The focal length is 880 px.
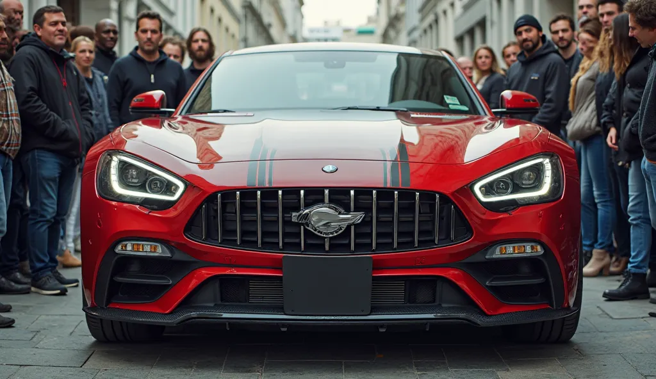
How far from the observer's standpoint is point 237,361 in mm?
3777

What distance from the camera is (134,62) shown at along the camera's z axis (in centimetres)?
741

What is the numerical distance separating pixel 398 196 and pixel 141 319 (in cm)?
116

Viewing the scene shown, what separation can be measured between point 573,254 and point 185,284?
63.7 inches

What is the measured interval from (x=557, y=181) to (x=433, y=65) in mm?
1760

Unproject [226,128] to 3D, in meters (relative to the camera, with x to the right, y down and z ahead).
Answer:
(-0.48, -0.29, 4.14)

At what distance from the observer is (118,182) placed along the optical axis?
372 centimetres

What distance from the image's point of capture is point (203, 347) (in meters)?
4.04

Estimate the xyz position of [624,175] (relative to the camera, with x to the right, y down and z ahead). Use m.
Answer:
(2.09, -0.10, 6.19)

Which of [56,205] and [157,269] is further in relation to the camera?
[56,205]

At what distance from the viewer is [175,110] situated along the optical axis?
5070 millimetres

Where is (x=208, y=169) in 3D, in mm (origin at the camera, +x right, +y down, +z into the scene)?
(-489, -83, 3594)

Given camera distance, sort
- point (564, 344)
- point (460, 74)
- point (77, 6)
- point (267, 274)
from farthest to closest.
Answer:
point (77, 6)
point (460, 74)
point (564, 344)
point (267, 274)

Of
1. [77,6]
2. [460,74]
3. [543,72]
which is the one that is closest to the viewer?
[460,74]

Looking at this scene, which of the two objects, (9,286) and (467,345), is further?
(9,286)

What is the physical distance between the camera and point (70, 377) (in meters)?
3.55

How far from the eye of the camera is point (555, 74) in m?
7.32

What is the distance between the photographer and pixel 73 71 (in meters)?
6.29

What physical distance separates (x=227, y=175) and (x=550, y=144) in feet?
4.61

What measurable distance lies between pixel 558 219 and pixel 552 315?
0.40 meters

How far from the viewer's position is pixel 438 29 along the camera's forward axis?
42.4 metres

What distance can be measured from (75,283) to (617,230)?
13.1 feet

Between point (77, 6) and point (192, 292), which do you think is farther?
point (77, 6)
